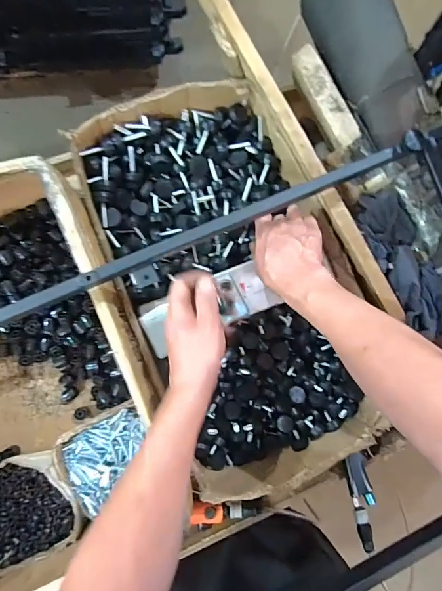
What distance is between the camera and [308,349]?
628 mm

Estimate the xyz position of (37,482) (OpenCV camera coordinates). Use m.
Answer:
(-0.271, 0.278, 0.561)

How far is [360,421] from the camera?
599 mm

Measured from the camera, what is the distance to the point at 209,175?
63.1 centimetres

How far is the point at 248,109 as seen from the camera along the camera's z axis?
0.64 m

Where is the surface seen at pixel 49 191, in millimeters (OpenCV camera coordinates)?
(-217, -131, 494)

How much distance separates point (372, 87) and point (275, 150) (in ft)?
0.53

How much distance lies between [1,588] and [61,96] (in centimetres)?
149.5

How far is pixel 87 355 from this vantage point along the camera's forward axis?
627 millimetres

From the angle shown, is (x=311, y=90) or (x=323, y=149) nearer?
(x=311, y=90)

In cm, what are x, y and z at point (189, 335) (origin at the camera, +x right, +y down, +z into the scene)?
(-3.6, 4.7, 43.7)

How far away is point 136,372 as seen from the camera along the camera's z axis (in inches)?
19.73

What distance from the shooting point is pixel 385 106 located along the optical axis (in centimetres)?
56.1

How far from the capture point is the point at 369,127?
0.58 m

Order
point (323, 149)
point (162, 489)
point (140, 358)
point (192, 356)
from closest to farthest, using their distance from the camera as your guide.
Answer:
point (162, 489) → point (192, 356) → point (140, 358) → point (323, 149)

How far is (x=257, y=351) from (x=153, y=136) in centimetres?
37.5

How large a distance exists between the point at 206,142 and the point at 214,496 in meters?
0.54

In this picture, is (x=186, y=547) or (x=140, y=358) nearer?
(x=140, y=358)

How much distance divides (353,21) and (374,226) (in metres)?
0.30

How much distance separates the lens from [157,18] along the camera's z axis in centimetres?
105.0

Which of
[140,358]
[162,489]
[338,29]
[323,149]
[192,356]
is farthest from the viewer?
[323,149]

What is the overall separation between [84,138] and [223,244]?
0.26m

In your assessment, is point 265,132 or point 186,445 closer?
point 186,445
